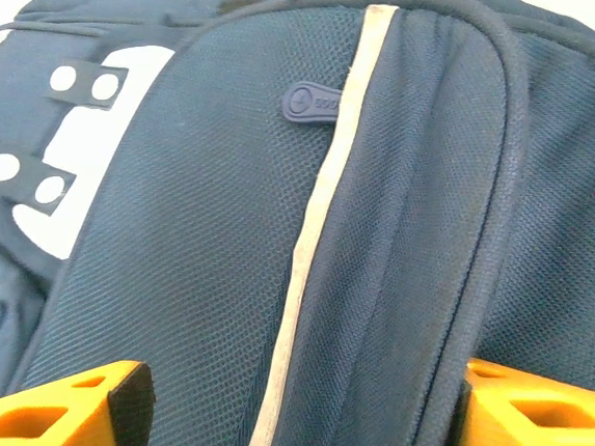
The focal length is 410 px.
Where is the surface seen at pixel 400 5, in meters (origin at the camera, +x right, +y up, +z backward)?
(0.031, 0.065, -0.122)

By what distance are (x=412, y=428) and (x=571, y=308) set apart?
0.057m

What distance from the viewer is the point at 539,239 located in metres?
0.107

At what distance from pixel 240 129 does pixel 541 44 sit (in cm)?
9.4

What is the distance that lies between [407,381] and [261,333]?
0.150 ft

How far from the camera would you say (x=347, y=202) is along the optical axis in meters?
0.109

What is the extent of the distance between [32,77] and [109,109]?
0.074m

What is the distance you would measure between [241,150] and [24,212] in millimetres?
133

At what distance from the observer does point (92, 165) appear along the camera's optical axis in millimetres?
187

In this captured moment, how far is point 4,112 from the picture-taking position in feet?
0.734

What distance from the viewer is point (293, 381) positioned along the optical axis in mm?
105

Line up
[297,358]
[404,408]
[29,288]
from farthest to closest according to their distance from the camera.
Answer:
[29,288] > [297,358] > [404,408]

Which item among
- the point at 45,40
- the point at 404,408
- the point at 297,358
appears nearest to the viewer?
the point at 404,408

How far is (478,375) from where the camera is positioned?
0.079 m

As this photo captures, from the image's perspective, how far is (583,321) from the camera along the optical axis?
10.1 cm

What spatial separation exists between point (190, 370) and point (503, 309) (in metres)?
0.086

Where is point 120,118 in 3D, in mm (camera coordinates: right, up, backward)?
(-84, 49, -188)

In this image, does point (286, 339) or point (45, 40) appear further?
point (45, 40)

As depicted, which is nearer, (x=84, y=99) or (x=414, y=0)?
(x=414, y=0)

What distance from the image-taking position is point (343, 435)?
0.321ft

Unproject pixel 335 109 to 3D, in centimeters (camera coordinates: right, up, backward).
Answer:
(1.1, 3.3, -11.9)

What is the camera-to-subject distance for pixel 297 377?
0.104 metres

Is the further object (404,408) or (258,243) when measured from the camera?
(258,243)
